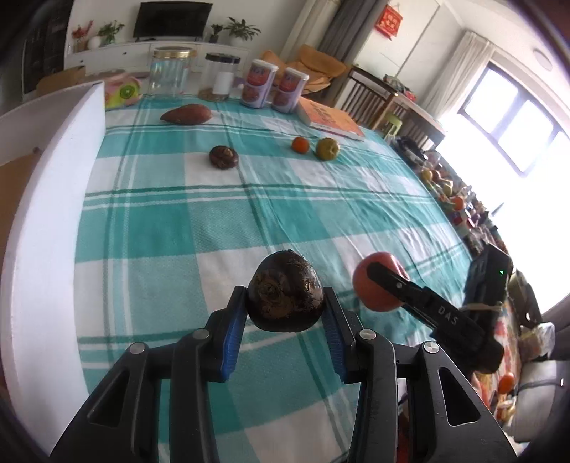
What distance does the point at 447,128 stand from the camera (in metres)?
2.196

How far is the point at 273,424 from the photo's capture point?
13.8 centimetres

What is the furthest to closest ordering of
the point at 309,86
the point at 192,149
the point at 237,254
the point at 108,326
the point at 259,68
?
1. the point at 309,86
2. the point at 259,68
3. the point at 192,149
4. the point at 237,254
5. the point at 108,326

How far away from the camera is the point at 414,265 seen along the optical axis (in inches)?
13.27

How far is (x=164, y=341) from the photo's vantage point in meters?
0.152

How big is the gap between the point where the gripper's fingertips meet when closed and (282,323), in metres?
0.028

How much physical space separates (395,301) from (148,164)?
351mm

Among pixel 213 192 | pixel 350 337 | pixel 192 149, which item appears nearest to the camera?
pixel 350 337

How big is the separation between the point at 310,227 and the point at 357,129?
1.533 feet

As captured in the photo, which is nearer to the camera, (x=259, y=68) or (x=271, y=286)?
(x=271, y=286)

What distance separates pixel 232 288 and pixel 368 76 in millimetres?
2368

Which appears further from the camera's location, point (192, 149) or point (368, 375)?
point (192, 149)

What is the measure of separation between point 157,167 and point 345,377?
1.020 ft

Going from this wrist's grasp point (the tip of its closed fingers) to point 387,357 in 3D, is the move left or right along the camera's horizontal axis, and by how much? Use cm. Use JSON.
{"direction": "right", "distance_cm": 3.7}

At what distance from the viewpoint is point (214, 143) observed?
33.1cm

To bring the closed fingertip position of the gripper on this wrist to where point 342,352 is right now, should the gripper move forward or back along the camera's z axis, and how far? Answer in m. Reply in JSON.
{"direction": "back", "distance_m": 0.058}

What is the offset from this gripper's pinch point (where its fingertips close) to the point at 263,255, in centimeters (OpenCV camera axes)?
(-2.0, -1.2, 11.0)

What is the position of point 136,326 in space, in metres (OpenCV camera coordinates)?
(-0.125, 0.079, 0.148)

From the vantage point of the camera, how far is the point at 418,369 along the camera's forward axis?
61 millimetres

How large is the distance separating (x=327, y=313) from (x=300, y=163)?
0.330m

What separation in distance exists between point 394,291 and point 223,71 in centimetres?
52.5

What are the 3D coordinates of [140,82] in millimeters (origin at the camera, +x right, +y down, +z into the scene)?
(-347, -374, 354)

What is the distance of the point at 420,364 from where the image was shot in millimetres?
61

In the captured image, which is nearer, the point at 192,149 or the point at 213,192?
the point at 213,192

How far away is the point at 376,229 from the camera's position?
353 mm

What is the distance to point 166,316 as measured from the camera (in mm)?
165

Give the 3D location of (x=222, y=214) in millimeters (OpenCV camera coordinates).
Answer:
(-70, -24, 251)
